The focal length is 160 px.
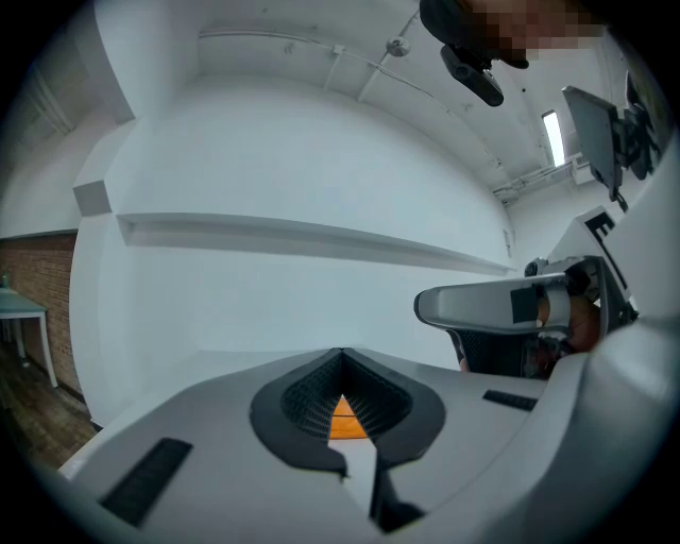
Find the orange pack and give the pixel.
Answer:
(342, 417)

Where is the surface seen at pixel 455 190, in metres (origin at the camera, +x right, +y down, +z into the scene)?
(1.438, -1.000, 1.630)

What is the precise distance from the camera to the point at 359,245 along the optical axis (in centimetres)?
117.6

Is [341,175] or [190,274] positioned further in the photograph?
[341,175]

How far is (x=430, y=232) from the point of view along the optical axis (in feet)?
4.215

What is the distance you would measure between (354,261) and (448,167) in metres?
1.975

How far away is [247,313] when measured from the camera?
2.737 ft

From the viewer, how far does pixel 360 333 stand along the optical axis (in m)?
1.083

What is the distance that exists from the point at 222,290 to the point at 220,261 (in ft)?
0.557

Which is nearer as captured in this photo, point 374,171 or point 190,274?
point 190,274

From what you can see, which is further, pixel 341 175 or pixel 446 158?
pixel 446 158

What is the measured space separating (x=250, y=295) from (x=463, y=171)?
315.9 centimetres

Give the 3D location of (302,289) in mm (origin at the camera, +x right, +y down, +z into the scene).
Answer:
(-238, 120, 978)

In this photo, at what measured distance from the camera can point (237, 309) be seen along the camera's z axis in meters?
0.817

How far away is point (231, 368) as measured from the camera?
63.9cm

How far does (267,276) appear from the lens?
0.909 m

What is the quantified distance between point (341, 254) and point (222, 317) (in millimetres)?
850

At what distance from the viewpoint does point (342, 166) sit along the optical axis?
1.021m
